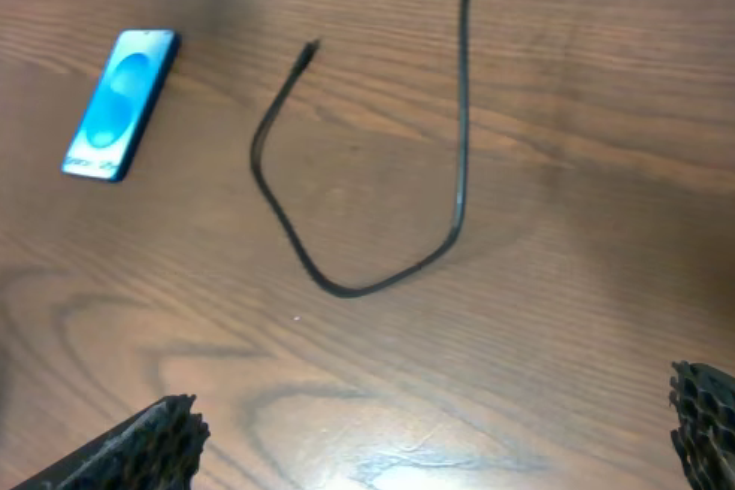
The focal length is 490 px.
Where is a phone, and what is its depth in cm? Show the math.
Pixel: (111, 129)
Edges: (90, 176), (151, 30)
Size in pixels = √((151 − 90)² + (176 − 30)²) = 158 px
True size ≈ 15.1 cm
Depth = focal length × true size / size in pixels = 490 × 15.1 / 158 = 46.8 cm
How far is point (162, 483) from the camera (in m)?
0.084
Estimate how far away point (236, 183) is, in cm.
39.1
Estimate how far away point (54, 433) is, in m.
0.374
